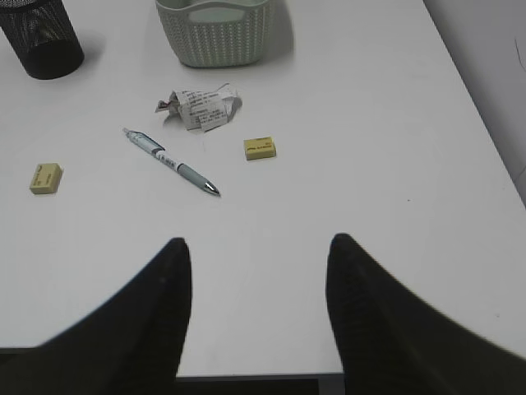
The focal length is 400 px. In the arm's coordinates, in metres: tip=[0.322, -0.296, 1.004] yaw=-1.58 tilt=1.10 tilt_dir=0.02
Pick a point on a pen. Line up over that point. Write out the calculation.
Pen: at (140, 139)
Going straight down, the gripper lands: below the picture
Error right in the picture ≈ -0.140 m
Error up in the picture ≈ 0.267 m
Picture right, in the arm's axes = (cos(yaw), sin(yaw)) = (cos(-1.58), sin(-1.58)) = (-0.009, -1.000)
Picture up, in the arm's axes = (-sin(yaw), cos(yaw)) = (1.000, -0.009)
Move = error right × picture right + error up × picture up = -0.140 × (-0.009, -1.000) + 0.267 × (1.000, -0.009) = (0.268, 0.138) m
New position = tip + move = (0.322, -0.296) + (0.268, 0.138) = (0.590, -0.158) m
Length of the move = √(0.268² + 0.138²) = 0.301 m
Lined up to begin with (within 0.02 m)? 0.301 ≥ 0.02, so no
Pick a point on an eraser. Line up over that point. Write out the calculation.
Eraser: at (258, 148)
Going straight down, the gripper lands: below the picture
Error right in the picture ≈ -0.007 m
Error up in the picture ≈ 0.246 m
Picture right, in the arm's axes = (cos(yaw), sin(yaw)) = (cos(-1.58), sin(-1.58)) = (-0.009, -1.000)
Picture up, in the arm's axes = (-sin(yaw), cos(yaw)) = (1.000, -0.009)
Move = error right × picture right + error up × picture up = -0.007 × (-0.009, -1.000) + 0.246 × (1.000, -0.009) = (0.246, 0.005) m
New position = tip + move = (0.322, -0.296) + (0.246, 0.005) = (0.568, -0.291) m
Length of the move = √(0.246² + 0.005²) = 0.246 m
Lined up to begin with (within 0.02 m)? 0.246 ≥ 0.02, so no
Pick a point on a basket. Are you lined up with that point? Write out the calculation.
Basket: at (223, 33)
Going straight down, the gripper lands: below the picture
Error right in the picture ≈ -0.046 m
Error up in the picture ≈ 0.390 m
Picture right, in the arm's axes = (cos(yaw), sin(yaw)) = (cos(-1.58), sin(-1.58)) = (-0.009, -1.000)
Picture up, in the arm's axes = (-sin(yaw), cos(yaw)) = (1.000, -0.009)
Move = error right × picture right + error up × picture up = -0.046 × (-0.009, -1.000) + 0.390 × (1.000, -0.009) = (0.390, 0.042) m
New position = tip + move = (0.322, -0.296) + (0.390, 0.042) = (0.712, -0.254) m
Length of the move = √(0.390² + 0.042²) = 0.392 m
Lined up (within 0.02 m)? 0.392 ≥ 0.02, so no
